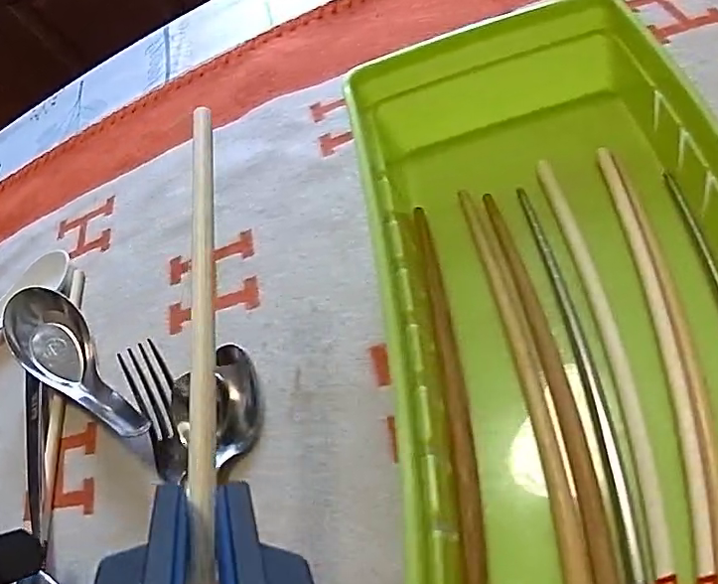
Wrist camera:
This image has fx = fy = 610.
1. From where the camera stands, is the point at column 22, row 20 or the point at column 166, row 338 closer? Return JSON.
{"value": "point at column 166, row 338"}
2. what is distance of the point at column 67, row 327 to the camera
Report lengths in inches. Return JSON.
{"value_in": 10.7}
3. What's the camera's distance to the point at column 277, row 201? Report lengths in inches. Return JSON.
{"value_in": 10.9}
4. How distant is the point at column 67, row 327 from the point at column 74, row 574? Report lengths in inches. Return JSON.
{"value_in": 4.8}
